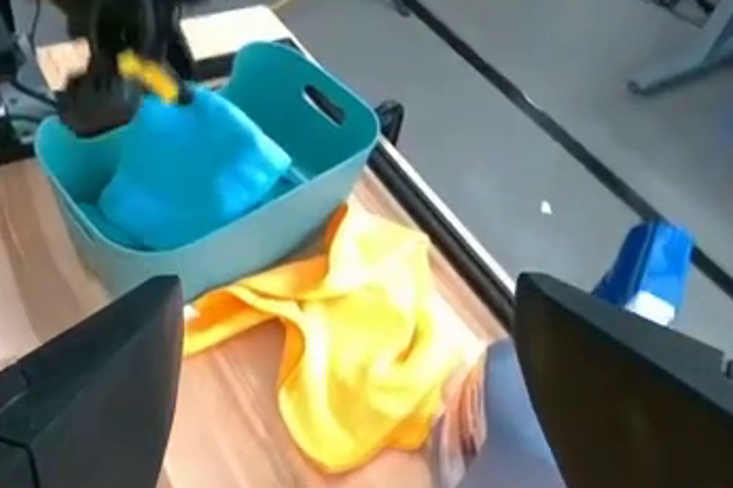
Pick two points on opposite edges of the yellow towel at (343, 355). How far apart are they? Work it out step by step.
Actual span ≈ 17.9 cm
Edge pixels: (287, 266), (402, 449)
Apparent span = √((402 − 287)² + (449 − 266)²) = 216 px
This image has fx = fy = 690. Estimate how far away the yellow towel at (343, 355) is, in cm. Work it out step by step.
Depth = focal length × actual span ÷ apparent span = 690 × 17.9 ÷ 216 = 57.2 cm
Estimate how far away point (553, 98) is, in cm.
240.8
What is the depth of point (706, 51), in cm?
251.3
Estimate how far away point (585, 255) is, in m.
1.896
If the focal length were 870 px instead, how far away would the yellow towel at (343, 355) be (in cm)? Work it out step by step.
Depth = focal length × actual span ÷ apparent span = 870 × 17.9 ÷ 216 = 72.1 cm
